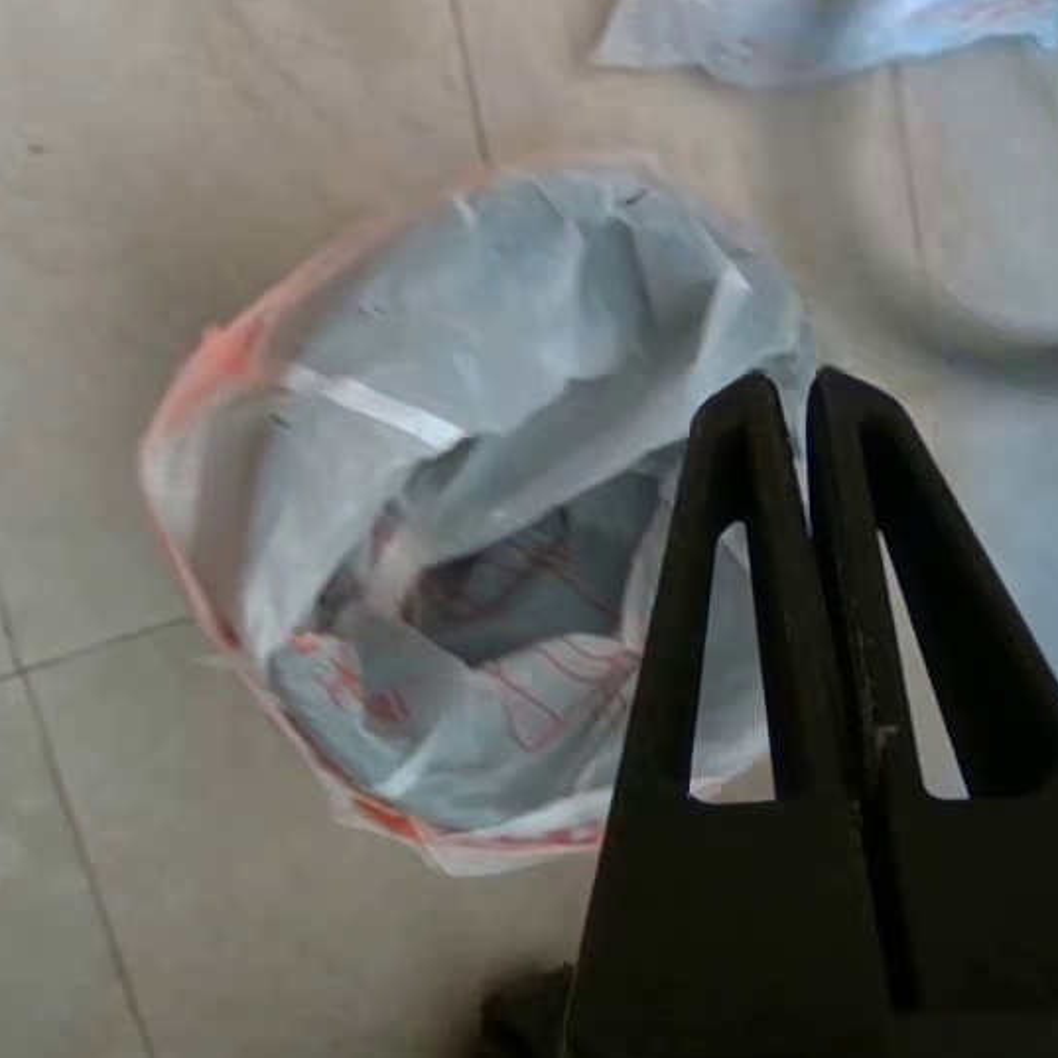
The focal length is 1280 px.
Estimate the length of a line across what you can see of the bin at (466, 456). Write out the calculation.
True size ≈ 24.9 cm
Edge pixels: (305, 760), (625, 158)
Apparent size = sqrt((625 - 305)^2 + (760 - 158)^2) = 682 px
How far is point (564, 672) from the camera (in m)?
0.57
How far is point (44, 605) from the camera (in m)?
0.65
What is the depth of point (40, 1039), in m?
0.68
